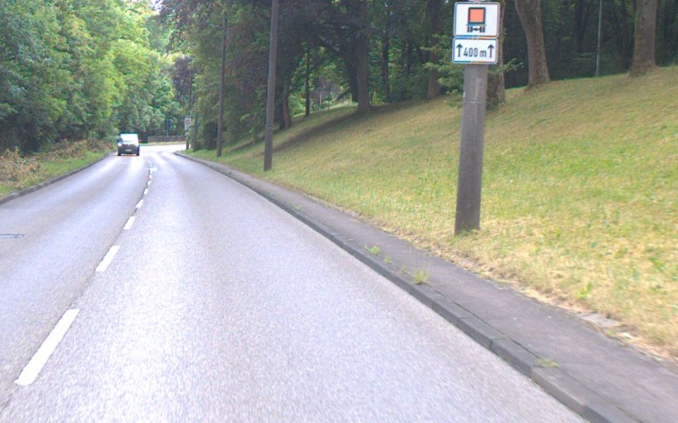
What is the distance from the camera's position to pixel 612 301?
978 cm

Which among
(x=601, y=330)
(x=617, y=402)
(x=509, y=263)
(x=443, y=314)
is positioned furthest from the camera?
(x=509, y=263)

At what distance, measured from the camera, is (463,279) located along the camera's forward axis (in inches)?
469

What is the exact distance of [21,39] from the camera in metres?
42.8

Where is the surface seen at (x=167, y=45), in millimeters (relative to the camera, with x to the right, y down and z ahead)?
(-9269, -8561, 59677)

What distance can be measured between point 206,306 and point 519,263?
392 centimetres

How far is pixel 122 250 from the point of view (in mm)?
15432

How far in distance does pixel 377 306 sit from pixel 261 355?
8.77ft

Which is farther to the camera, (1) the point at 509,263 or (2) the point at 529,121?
(2) the point at 529,121

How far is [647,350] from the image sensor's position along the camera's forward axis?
317 inches

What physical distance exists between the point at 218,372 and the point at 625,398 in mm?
2550

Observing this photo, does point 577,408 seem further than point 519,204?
No

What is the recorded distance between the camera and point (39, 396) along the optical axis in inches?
263

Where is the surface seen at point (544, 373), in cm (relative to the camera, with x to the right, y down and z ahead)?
(132, 100, 744)

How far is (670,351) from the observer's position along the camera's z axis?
27.2 ft

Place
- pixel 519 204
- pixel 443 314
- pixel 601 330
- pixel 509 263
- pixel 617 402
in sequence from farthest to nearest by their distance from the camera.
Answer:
pixel 519 204
pixel 509 263
pixel 443 314
pixel 601 330
pixel 617 402

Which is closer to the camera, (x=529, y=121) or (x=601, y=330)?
(x=601, y=330)

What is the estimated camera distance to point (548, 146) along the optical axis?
80.7ft

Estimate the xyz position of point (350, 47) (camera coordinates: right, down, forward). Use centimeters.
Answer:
(68, -877, 6274)

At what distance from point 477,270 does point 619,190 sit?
4.30 m

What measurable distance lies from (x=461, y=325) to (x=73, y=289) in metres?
4.15

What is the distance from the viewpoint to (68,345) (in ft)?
27.3

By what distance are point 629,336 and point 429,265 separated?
15.0 ft
